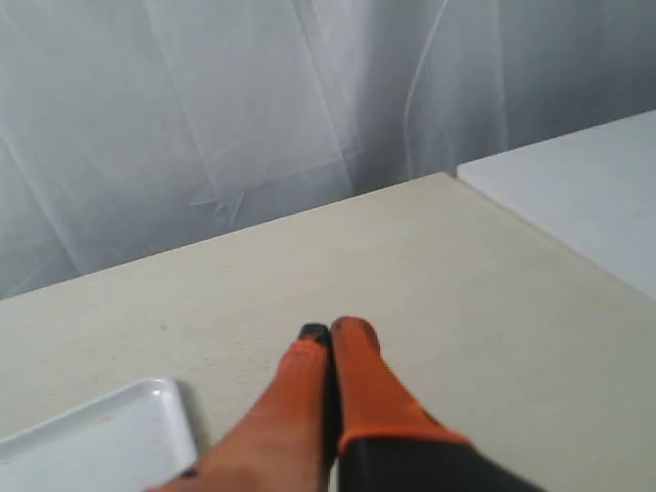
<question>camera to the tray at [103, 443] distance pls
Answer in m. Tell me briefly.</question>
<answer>The camera sees the tray at [103, 443] at a depth of 0.436m.</answer>
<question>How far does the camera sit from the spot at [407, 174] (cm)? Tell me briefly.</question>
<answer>The camera is separated from the spot at [407, 174] by 91.8cm.</answer>
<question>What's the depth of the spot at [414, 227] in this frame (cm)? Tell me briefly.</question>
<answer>The range from the camera to the spot at [414, 227] is 66.3cm.</answer>
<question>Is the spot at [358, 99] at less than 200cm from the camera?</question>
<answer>Yes.</answer>
